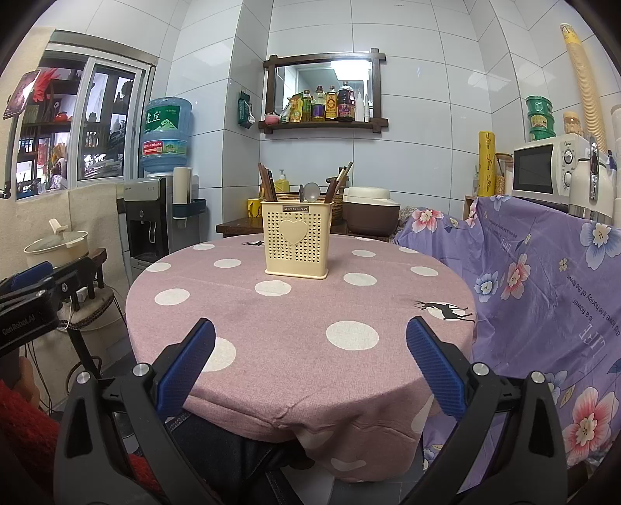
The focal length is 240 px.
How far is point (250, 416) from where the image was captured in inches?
7.44

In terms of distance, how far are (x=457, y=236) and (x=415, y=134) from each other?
714mm

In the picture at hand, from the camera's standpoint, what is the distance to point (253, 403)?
0.633 ft

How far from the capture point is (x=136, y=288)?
39.9 cm

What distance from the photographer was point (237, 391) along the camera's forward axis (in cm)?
20.4

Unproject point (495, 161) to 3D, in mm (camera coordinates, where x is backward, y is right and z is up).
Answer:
(-900, 963, 464)

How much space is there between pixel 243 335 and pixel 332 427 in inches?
6.58

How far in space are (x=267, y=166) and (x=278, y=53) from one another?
2.803ft

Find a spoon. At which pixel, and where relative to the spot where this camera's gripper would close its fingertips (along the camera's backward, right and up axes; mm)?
(311, 191), offset (-367, 2, 162)

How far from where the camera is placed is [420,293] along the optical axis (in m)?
0.425

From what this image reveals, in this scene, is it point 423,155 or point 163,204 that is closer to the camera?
point 163,204

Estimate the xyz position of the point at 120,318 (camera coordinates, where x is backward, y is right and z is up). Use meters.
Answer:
(-0.986, -1.071, -0.381)

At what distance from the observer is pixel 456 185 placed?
1.191 m

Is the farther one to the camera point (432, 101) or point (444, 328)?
point (432, 101)

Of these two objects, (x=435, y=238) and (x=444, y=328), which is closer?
(x=444, y=328)

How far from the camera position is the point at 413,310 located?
1.208 feet

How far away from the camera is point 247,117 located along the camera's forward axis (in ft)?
3.704

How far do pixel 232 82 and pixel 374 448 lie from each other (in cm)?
147.2

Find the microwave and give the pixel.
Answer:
[543,171]
